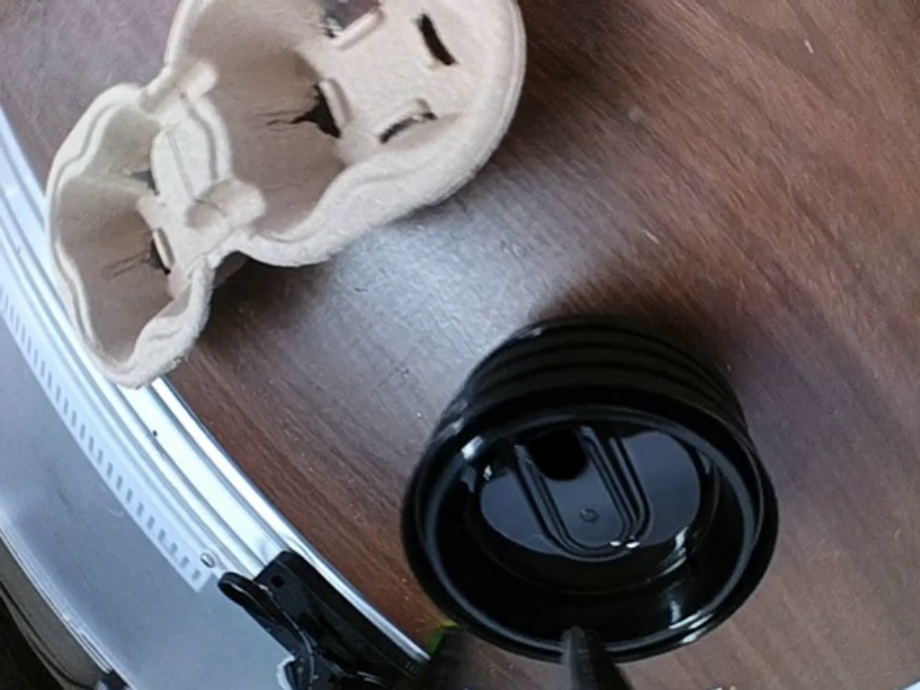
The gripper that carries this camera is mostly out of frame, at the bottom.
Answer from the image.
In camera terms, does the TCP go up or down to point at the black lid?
For the jaws to point directly at the black lid, the camera frame direction is up.
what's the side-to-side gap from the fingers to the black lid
The left-right offset of the black lid with respect to the end effector is 0.7 inches to the right.
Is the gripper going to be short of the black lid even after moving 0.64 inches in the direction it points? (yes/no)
yes
